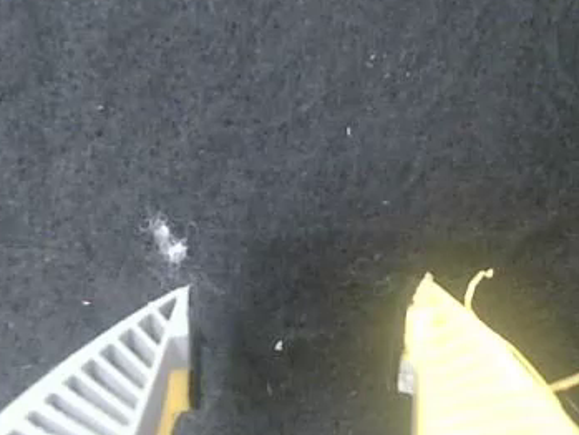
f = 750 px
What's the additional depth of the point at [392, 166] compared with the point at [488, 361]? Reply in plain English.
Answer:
Just about 2.7 centimeters.
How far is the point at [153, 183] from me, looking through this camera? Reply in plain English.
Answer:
13.4 centimeters from the camera.
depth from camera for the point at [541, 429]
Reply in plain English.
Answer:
It's roughly 9.5 centimeters from the lens.
